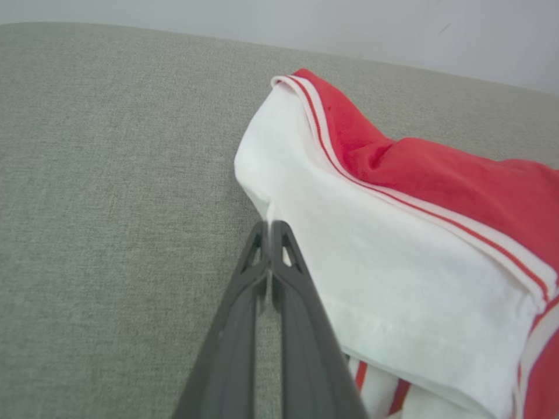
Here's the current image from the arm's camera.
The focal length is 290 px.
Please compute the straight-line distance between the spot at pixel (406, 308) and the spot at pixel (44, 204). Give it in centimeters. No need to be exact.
Roughly 18 cm.
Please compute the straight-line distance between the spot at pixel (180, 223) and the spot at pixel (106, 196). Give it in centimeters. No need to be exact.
Roughly 4 cm.
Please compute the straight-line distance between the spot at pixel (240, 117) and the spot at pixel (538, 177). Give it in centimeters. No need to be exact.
Roughly 17 cm.
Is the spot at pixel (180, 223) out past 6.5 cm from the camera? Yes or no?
Yes.
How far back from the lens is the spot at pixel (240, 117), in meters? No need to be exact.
Roughly 0.20 m.
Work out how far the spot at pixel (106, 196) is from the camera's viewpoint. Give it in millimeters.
Roughly 147 mm.
